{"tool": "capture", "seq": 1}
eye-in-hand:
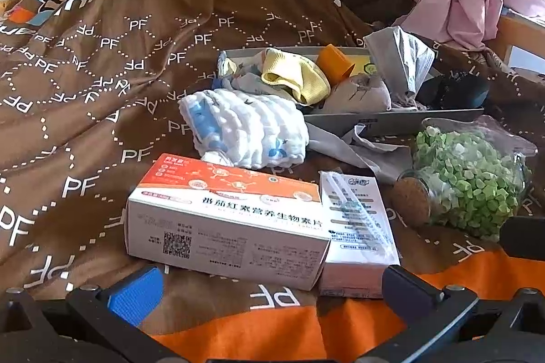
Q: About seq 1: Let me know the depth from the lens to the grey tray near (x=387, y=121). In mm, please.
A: 390 mm.
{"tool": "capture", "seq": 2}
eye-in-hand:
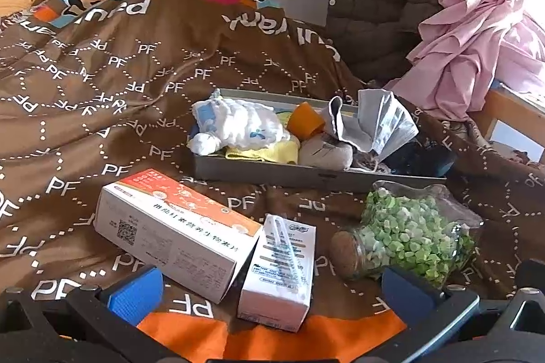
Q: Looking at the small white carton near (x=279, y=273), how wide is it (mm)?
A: 53 mm.
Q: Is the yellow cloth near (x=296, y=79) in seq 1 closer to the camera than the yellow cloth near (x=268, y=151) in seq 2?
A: Yes.
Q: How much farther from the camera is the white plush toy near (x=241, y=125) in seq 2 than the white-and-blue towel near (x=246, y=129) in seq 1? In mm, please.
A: 87 mm.
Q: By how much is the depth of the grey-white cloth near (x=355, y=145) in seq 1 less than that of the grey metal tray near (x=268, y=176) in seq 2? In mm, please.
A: 82 mm.
